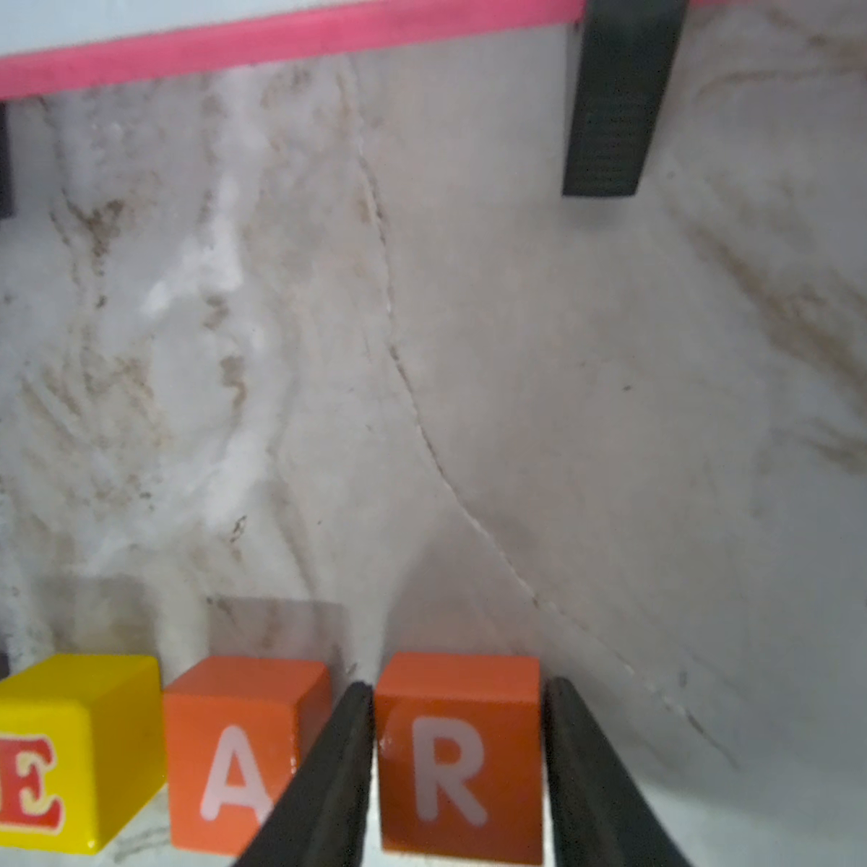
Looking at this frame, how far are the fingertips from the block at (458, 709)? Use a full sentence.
The block at (458, 709) lies roughly 0.015 meters from the fingertips.
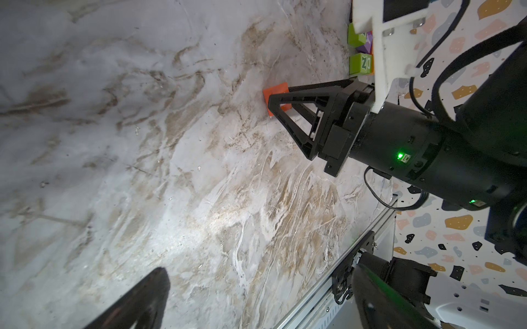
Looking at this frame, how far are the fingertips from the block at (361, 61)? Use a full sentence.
The block at (361, 61) lies roughly 0.360 meters from the fingertips.
